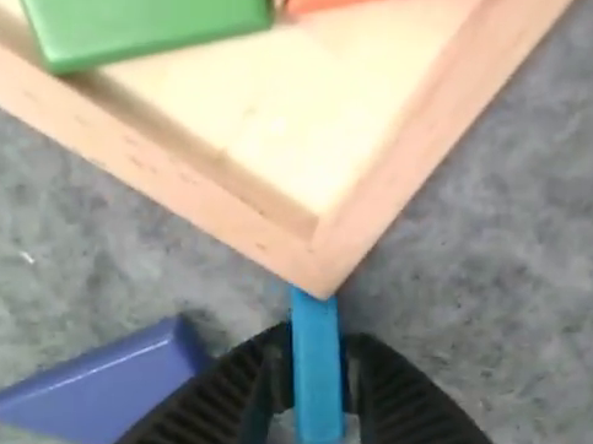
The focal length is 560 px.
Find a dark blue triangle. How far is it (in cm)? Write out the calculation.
Pixel: (101, 383)
Edge pixels: (26, 429), (205, 353)
Size in pixels = √((205 − 26)² + (429 − 353)²) = 194 px
Real size ≈ 4.3 cm
Depth = focal length × real size / size in pixels = 560 × 4.3 / 194 = 12.4 cm
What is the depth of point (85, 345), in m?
0.121
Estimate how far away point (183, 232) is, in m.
0.109
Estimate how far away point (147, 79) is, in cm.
9.4
